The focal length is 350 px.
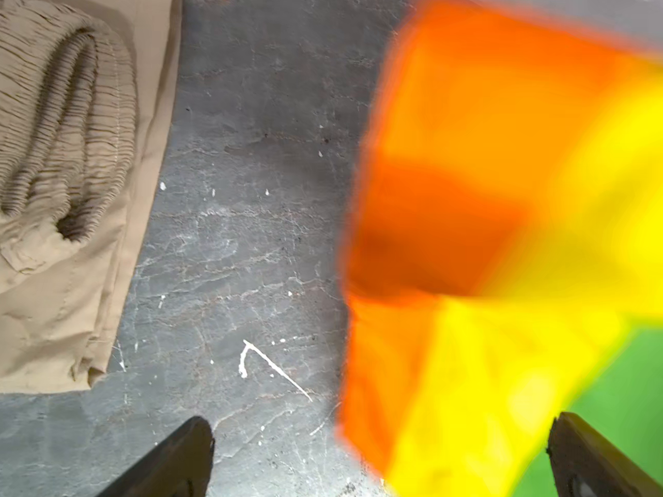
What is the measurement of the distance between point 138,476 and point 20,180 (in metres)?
0.215

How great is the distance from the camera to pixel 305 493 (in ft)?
0.897

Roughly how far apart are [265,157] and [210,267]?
9.3 cm

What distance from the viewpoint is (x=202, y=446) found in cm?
9.8

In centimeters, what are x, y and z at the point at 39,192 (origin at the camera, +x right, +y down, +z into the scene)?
(-16.8, -3.1, 23.1)

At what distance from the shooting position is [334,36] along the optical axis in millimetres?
331

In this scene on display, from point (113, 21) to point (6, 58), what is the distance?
0.245ft

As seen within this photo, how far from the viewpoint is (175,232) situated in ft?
0.898

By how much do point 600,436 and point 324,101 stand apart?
306mm

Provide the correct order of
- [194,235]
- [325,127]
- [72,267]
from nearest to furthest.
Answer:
1. [72,267]
2. [194,235]
3. [325,127]

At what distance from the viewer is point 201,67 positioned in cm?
29.4

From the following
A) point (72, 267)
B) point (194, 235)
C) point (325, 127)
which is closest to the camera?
point (72, 267)

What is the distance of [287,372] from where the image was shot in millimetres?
281

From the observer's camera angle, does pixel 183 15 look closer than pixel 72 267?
No

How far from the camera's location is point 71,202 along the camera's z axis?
9.42 inches

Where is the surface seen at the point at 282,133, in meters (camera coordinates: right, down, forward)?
(-0.039, -0.092, 0.305)

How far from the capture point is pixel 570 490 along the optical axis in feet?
0.255

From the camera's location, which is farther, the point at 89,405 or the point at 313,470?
the point at 313,470

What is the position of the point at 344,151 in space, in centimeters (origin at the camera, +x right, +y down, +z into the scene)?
(1.4, -8.3, 31.9)

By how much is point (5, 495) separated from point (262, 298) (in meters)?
0.172

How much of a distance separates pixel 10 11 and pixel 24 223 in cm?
10.9

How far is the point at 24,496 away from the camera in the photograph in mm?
234
